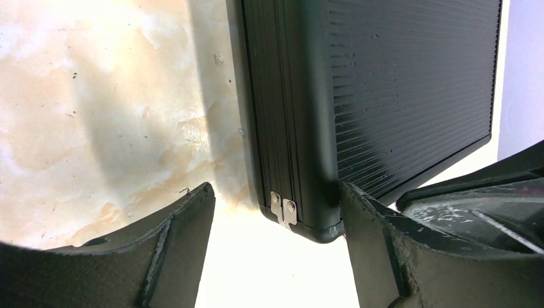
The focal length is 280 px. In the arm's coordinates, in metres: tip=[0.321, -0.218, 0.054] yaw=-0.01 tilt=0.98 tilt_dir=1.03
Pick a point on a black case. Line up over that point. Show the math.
Black case: at (371, 70)
Where the gripper would land: (236, 179)
Gap right in the image ≈ 0.050 m
Gap up in the image ≈ 0.067 m
Image right, in the arm's axes = (cos(yaw), sin(yaw)) = (cos(-0.01), sin(-0.01)) = (1.000, -0.010)
Image up, in the arm's axes = (-sin(yaw), cos(yaw)) = (0.010, 1.000)
Move = gap right × image right + gap up × image up = 0.050 × (1.000, -0.010) + 0.067 × (0.010, 1.000) = (0.051, 0.067) m
New position = tip + move = (0.321, -0.218) + (0.051, 0.067) = (0.372, -0.151) m
Distance to move = √(0.051² + 0.067²) = 0.084 m
Already lined up (within 0.02 m)? 0.084 ≥ 0.02, so no
